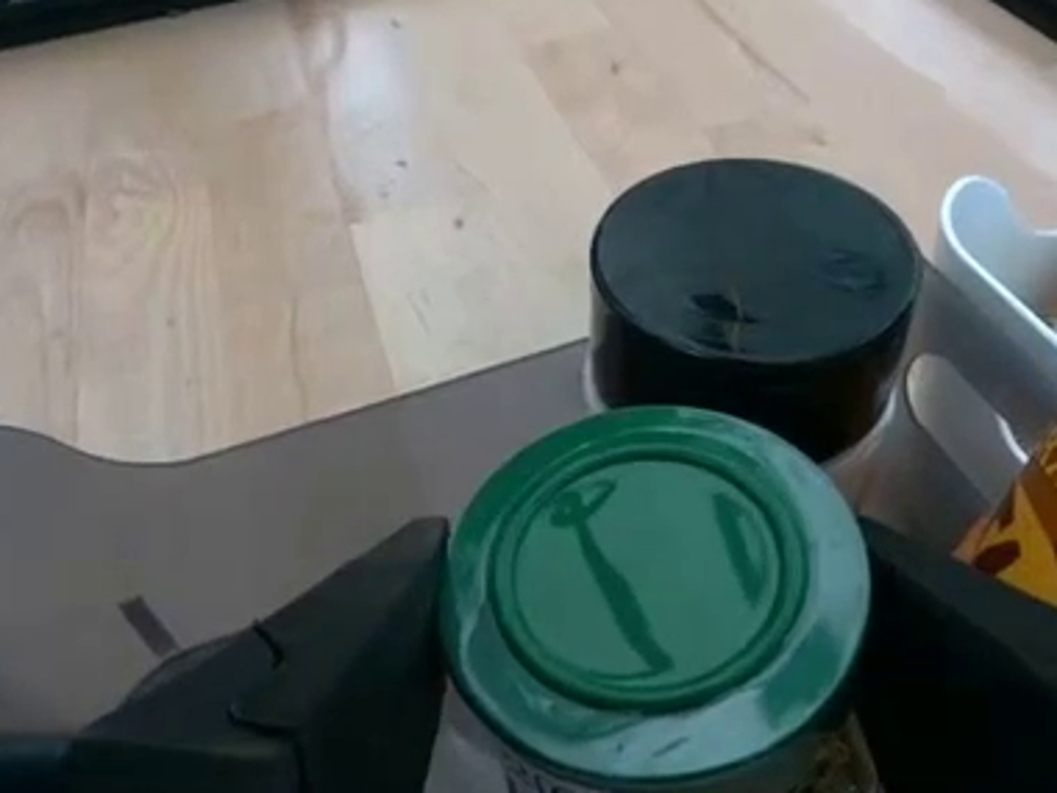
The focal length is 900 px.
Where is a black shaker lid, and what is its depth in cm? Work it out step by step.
Location: (749, 282)
Edge pixels: (591, 252), (910, 349)
Apparent size = sqrt((910 - 591)^2 + (349 - 252)^2) = 333 px
Physical size: about 4.5 cm
Depth = focal length * physical size / apparent size = 900 * 4.5 / 333 = 12.2 cm
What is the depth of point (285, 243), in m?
0.319
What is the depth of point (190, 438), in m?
0.262
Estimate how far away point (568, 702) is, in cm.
8.7
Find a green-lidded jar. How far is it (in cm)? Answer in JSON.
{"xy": [660, 585], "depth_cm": 9.4}
